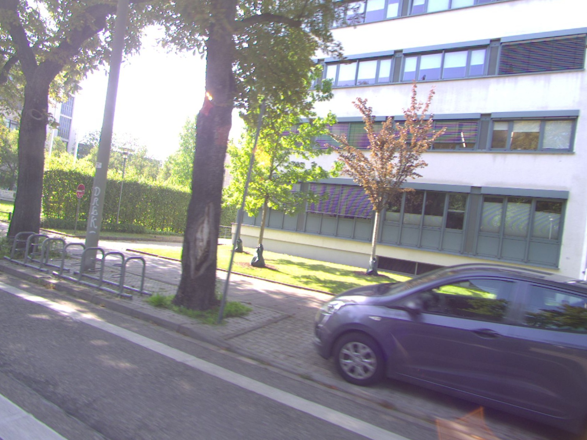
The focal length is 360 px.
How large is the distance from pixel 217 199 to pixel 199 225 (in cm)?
49

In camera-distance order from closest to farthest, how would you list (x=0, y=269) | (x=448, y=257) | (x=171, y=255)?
(x=0, y=269), (x=171, y=255), (x=448, y=257)

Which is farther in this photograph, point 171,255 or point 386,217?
point 386,217

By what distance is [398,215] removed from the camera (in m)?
16.8

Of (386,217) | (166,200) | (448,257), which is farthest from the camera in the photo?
(166,200)

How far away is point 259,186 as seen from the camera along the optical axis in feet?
39.8

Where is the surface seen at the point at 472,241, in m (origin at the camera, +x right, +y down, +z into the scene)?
(7.54, 0.90, 15.16)

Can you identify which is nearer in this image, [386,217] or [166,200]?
[386,217]

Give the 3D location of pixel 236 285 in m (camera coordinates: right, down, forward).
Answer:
(-1.41, 1.56, 8.88)

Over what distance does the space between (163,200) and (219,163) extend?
1793cm

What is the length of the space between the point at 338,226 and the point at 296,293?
963 cm

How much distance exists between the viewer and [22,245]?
8.91 metres

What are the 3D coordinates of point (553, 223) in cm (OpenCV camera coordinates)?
(1010, 14, 1396)

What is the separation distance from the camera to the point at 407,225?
54.3 feet

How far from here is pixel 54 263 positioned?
8.69 meters

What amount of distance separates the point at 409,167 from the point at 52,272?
38.0ft

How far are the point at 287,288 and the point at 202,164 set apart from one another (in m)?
4.79

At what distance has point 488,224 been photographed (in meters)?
15.0

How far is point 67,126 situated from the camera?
208 feet

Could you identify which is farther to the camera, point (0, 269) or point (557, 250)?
point (557, 250)

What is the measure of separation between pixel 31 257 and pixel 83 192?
7273 millimetres

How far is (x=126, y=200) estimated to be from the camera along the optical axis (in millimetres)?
20419

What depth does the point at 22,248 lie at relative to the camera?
29.4 ft
